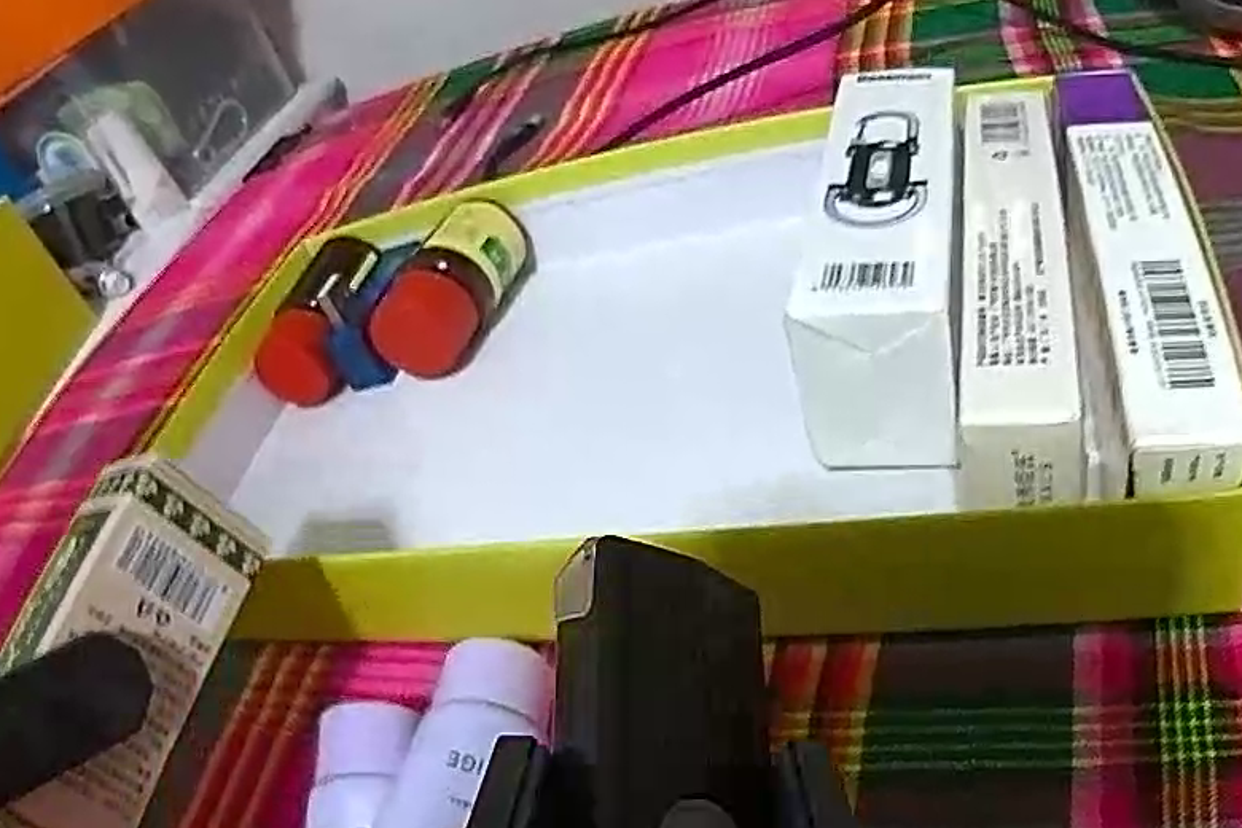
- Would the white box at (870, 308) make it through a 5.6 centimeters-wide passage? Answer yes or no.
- Yes
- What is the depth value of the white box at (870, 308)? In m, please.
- 0.172 meters
